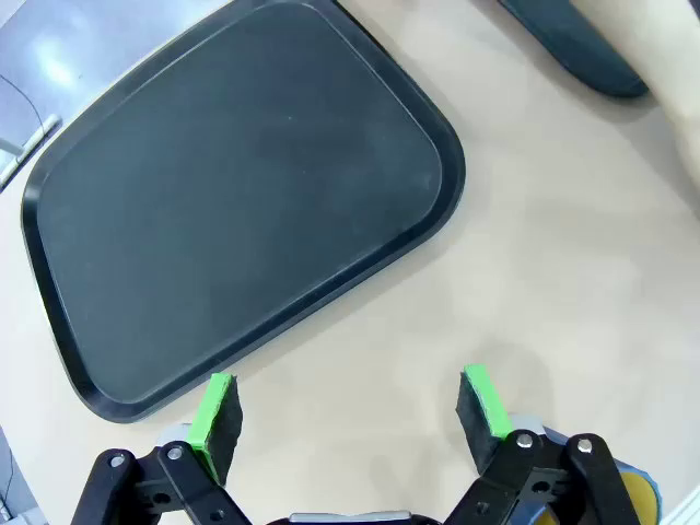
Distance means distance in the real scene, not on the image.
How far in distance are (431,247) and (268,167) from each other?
0.124 meters

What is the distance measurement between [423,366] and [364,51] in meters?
0.231

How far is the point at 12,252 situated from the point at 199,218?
0.235 m

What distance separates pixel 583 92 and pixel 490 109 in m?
0.087

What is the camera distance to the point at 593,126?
0.250m

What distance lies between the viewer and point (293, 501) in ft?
0.785

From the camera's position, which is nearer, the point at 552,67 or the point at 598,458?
the point at 598,458

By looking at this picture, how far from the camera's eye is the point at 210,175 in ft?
0.893

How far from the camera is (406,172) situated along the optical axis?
25.7cm

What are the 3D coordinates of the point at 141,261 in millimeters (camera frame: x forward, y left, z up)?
(270, 156, 5)

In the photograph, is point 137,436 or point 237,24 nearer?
point 137,436

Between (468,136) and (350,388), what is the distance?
18.9cm

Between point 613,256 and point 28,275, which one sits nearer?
point 613,256

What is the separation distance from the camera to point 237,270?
0.260 metres

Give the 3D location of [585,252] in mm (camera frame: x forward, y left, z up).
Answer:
(241, -164, 12)

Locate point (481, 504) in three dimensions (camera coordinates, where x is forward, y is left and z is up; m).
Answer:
(0.071, -0.028, -0.050)

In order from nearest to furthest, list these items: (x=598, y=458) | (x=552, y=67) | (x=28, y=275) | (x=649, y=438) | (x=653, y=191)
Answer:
(x=598, y=458)
(x=649, y=438)
(x=653, y=191)
(x=552, y=67)
(x=28, y=275)

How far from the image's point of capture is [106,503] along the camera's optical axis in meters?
0.069

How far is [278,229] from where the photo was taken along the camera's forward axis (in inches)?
10.28

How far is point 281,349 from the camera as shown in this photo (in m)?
0.254

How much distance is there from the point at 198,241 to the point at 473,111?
0.713 ft

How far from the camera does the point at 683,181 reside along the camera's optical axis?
0.777ft

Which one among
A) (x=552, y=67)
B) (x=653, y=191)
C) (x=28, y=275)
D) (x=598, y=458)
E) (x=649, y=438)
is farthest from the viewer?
(x=28, y=275)
